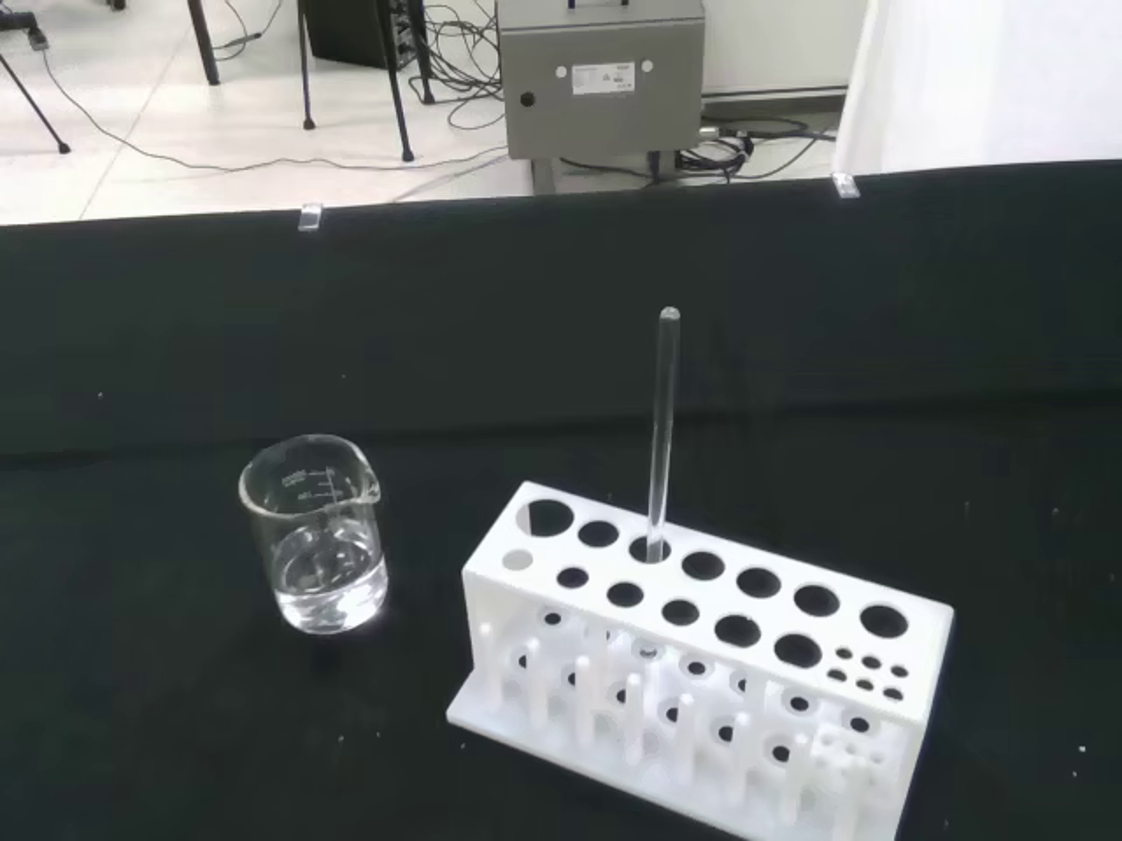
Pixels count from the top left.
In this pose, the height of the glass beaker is 10 centimetres.
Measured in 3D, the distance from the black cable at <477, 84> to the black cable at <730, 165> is 82 centimetres.
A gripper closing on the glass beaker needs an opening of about 6 centimetres.
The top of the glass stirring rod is 25 centimetres above the tabletop.
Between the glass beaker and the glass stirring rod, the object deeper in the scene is the glass beaker.
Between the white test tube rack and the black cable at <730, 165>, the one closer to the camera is the white test tube rack.
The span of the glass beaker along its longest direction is 11 centimetres.
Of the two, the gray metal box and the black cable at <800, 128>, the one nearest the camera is the gray metal box.
